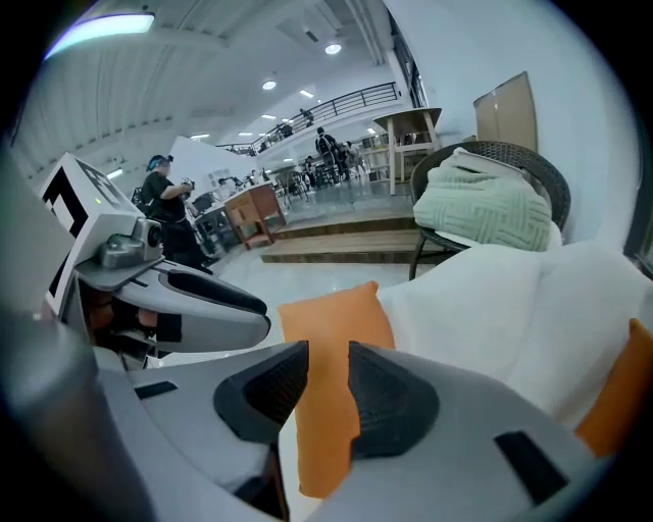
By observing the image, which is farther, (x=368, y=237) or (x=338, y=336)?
(x=368, y=237)

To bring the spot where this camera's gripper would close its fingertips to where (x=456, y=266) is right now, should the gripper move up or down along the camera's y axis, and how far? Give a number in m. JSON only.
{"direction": "up", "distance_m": 0.052}

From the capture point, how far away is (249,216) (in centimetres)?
155.0

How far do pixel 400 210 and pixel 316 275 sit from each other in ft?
2.97

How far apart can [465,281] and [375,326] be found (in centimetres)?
19.1

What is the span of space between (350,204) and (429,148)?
917 mm

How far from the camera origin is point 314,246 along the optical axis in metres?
1.30

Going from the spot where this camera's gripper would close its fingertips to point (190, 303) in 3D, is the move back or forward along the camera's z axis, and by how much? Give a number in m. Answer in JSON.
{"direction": "back", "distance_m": 0.035}

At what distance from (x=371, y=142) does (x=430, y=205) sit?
2.84m

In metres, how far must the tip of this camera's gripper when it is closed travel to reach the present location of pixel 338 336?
0.11

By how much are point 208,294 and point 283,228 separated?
1.67 metres

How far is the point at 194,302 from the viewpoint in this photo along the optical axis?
2.90 inches

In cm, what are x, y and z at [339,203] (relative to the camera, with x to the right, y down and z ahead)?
(13.8, -71.5, 167.0)

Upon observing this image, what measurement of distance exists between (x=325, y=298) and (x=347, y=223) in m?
1.14

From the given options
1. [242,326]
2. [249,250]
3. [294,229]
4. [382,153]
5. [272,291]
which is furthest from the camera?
[382,153]

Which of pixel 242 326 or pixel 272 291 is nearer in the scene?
pixel 242 326

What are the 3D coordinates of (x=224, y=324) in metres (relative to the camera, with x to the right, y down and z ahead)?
(-0.065, 0.037, 0.083)

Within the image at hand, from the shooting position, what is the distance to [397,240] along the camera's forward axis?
1039 mm

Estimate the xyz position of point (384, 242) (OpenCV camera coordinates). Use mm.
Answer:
(413, -173, 1064)

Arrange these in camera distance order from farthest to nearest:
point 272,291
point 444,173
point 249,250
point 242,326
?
1. point 249,250
2. point 272,291
3. point 444,173
4. point 242,326

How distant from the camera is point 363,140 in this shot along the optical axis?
230.2 cm

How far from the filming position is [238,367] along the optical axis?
0.203 feet

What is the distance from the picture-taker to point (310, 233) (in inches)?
58.29

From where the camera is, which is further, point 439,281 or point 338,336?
point 439,281

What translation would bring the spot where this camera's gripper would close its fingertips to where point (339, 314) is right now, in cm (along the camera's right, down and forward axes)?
(2.5, 2.1, 11.9)

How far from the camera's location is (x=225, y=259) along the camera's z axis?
199.9 cm

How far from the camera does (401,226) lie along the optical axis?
1.14m
